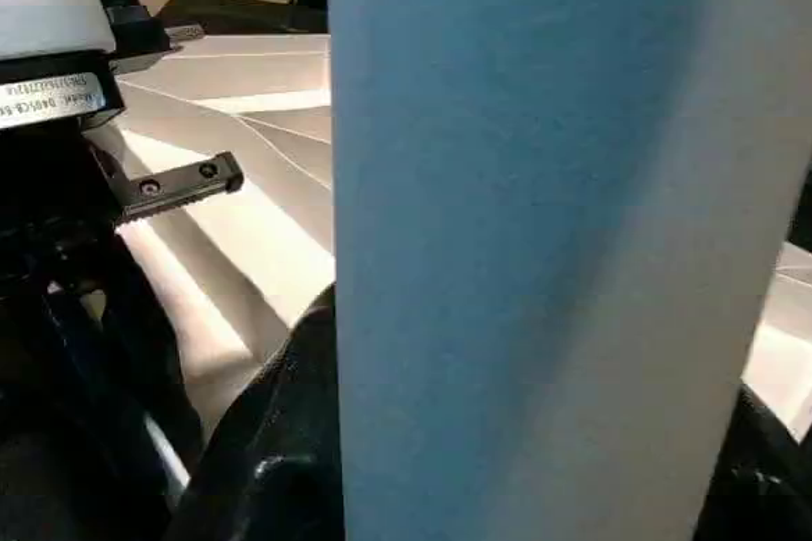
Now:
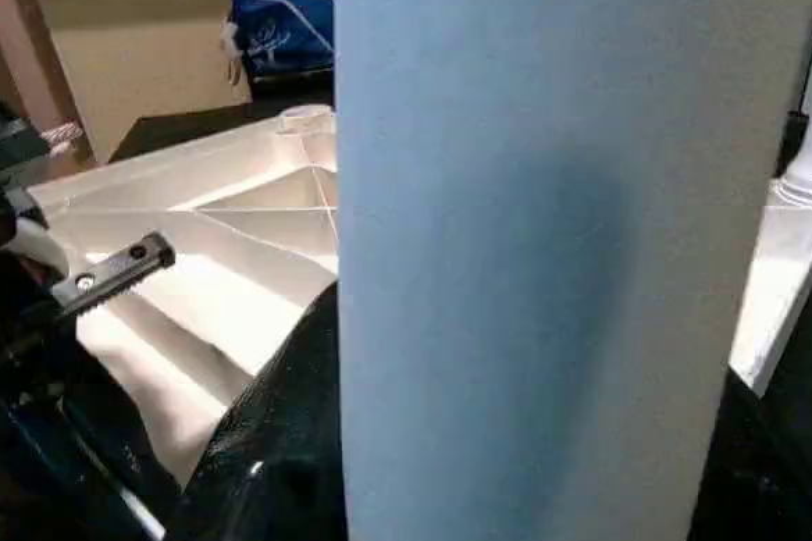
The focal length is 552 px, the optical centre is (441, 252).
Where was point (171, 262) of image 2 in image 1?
[236, 188]
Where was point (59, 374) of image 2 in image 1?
[105, 279]
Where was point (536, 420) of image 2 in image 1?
out of view
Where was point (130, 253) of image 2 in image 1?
[199, 169]
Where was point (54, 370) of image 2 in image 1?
[101, 274]
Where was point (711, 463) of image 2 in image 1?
on the gripper
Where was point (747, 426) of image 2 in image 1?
on the gripper
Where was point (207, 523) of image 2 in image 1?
on the gripper
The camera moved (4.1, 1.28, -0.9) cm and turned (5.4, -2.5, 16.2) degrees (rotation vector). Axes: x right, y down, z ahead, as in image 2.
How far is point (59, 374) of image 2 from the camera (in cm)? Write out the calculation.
In image 1: (105, 279)
Lens distortion: small
With the camera's turn undone = (105, 279) rotated by (-5.4, 2.5, -16.2) degrees = (159, 419)
Shift in x = 159 - 59 = 100 px
Pixels from centre = 159 - 441 = -282 px
Depth = (focal length * move right - pixels from centre * move ahead) / shift = (552 * 4.1 - (-282) * (-0.9)) / 100 = (2263.2 - 253.8) / 100 = 2009.4 / 100 = 20.1 cm
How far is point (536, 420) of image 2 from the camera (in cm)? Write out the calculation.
In image 1: out of view, so can't triangulate
Estimated depth: about 5.6 cm
